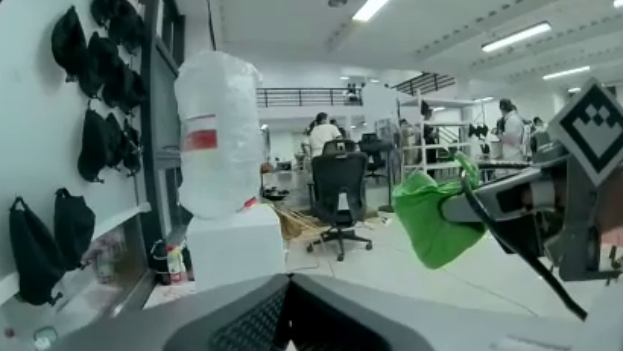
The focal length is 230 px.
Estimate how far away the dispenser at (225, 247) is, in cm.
65.5
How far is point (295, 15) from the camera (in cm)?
272.4
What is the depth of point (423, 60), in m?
3.761
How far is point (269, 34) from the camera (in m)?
3.144
